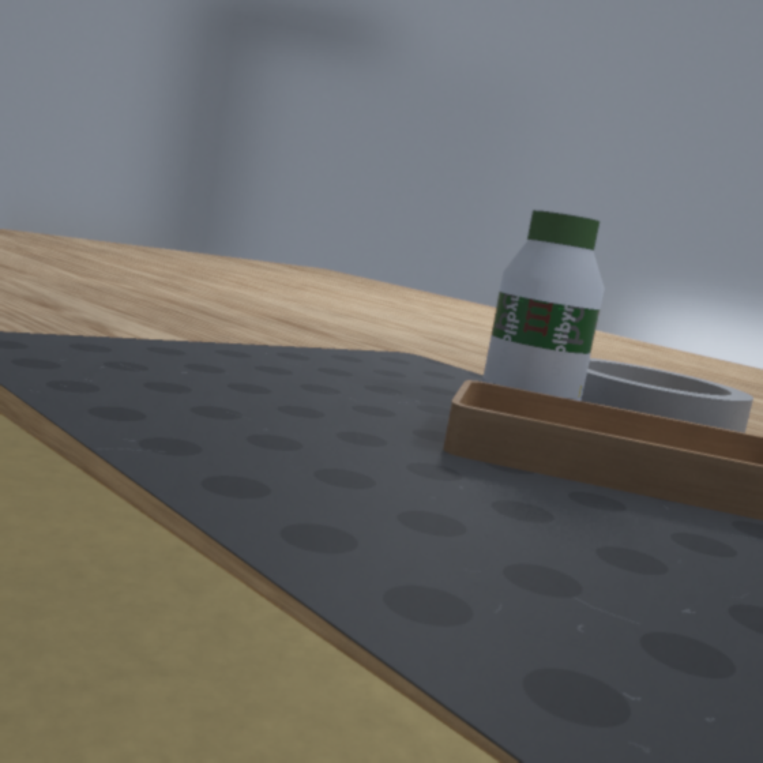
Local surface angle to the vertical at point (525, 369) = 0 degrees
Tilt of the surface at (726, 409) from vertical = 0 degrees
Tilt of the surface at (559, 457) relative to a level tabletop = 90 degrees
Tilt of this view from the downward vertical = 80 degrees
